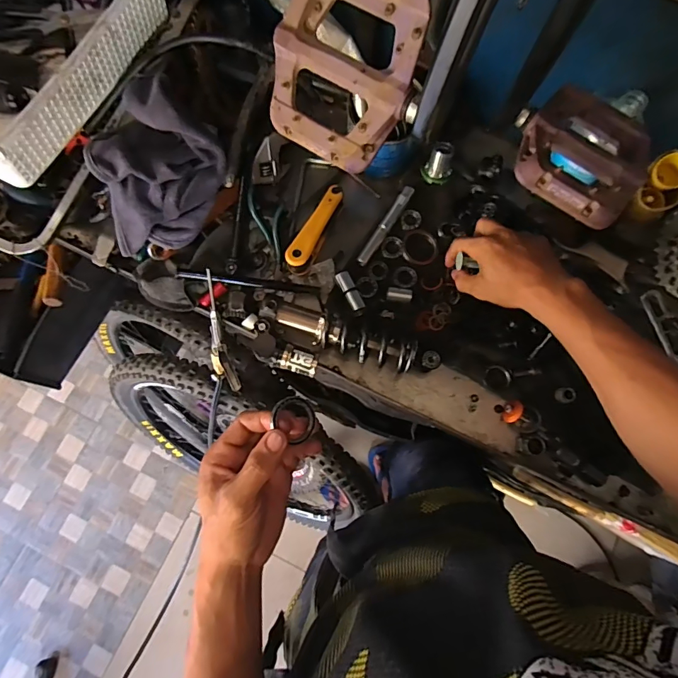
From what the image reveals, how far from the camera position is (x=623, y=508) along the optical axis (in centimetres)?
52.2

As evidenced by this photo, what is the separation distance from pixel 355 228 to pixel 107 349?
831 mm

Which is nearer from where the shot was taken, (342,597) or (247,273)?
(342,597)

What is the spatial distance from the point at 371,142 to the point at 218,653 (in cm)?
40.1

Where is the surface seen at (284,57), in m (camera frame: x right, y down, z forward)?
(-0.036, -0.187, 0.288)

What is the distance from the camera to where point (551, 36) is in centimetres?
25.3

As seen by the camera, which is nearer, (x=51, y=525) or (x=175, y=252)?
(x=175, y=252)

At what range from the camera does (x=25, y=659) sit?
1247 millimetres

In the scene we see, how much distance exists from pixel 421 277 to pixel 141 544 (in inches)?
48.47

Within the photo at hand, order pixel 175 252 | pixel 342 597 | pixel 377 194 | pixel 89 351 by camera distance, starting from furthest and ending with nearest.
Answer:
1. pixel 89 351
2. pixel 377 194
3. pixel 175 252
4. pixel 342 597

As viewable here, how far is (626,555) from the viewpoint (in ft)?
4.098

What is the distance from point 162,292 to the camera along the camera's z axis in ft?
1.819

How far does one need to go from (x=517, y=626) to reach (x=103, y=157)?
1.867 feet

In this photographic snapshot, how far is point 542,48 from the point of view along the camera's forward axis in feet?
0.860

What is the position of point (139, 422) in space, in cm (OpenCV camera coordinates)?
(-53.4, 22.3, 115.8)

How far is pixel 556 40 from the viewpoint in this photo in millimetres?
254

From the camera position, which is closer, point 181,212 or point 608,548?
point 181,212

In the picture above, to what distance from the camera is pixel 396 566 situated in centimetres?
38.4

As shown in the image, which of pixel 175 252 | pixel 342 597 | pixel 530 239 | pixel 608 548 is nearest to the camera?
pixel 342 597

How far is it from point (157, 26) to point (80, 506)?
1.307 m

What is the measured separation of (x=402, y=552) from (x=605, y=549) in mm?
1231

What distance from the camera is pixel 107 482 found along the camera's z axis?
1333mm

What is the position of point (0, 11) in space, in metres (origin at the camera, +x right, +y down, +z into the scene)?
(-0.409, -0.396, 0.522)
